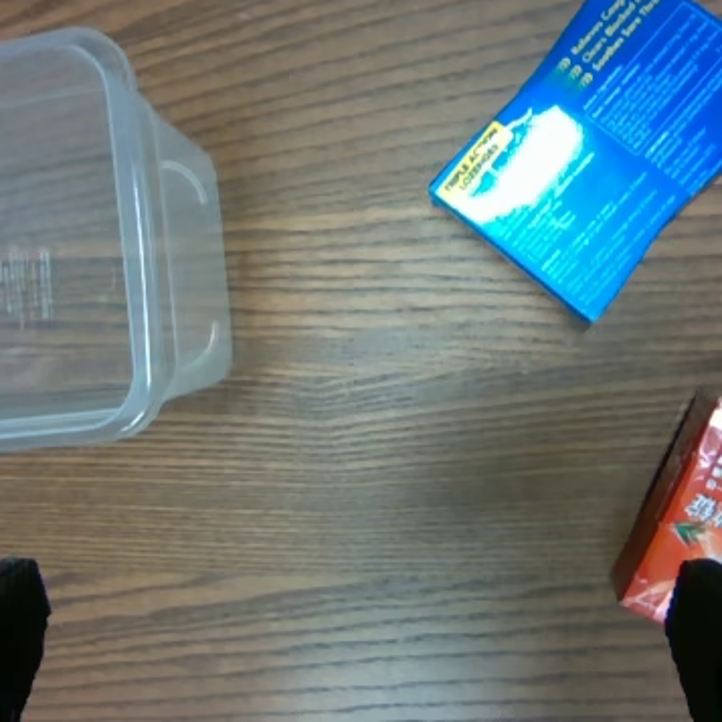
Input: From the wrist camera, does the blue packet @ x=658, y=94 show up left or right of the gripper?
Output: right
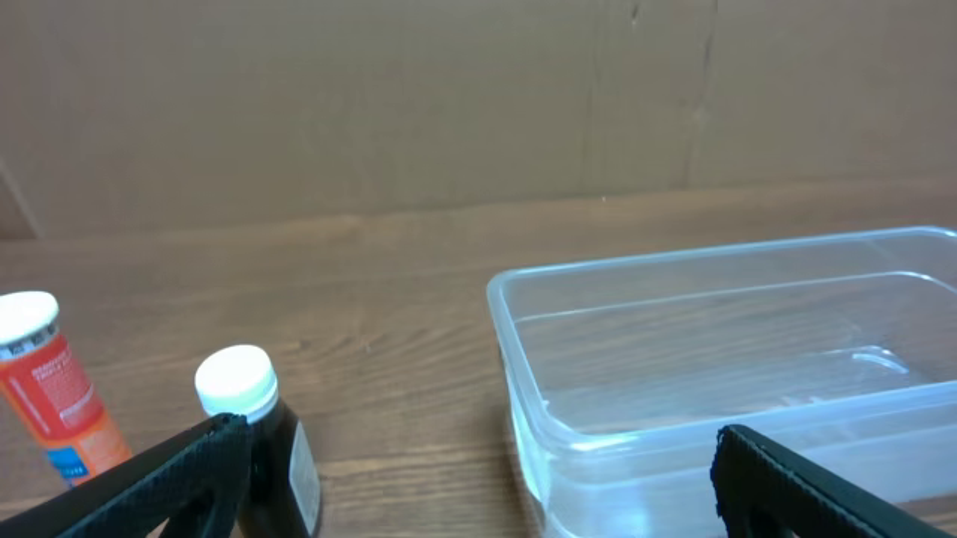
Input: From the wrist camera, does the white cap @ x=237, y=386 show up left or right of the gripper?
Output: left
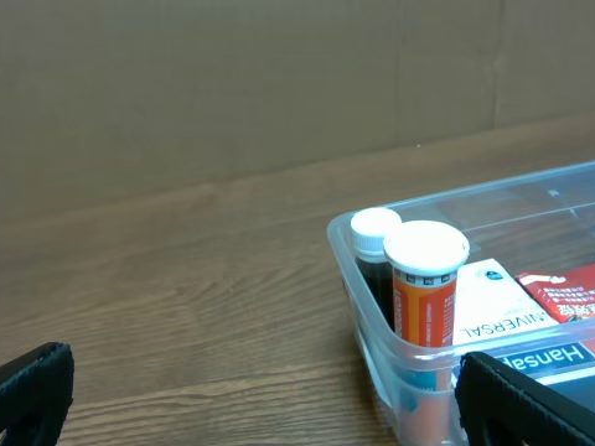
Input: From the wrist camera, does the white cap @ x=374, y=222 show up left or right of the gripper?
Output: right
